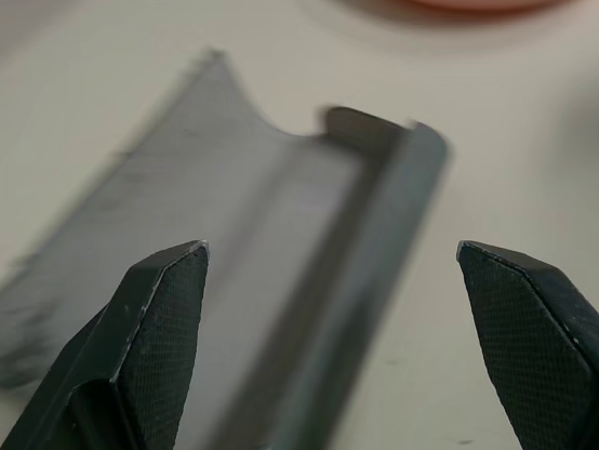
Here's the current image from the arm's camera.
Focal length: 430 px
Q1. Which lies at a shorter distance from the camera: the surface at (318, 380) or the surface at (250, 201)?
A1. The surface at (318, 380)

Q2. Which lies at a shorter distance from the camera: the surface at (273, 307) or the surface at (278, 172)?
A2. The surface at (273, 307)

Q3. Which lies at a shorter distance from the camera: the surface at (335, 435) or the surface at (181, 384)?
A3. The surface at (181, 384)

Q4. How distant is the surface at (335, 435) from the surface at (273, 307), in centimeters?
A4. 4.9 cm

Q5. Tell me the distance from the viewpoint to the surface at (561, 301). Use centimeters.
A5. 6.9 cm

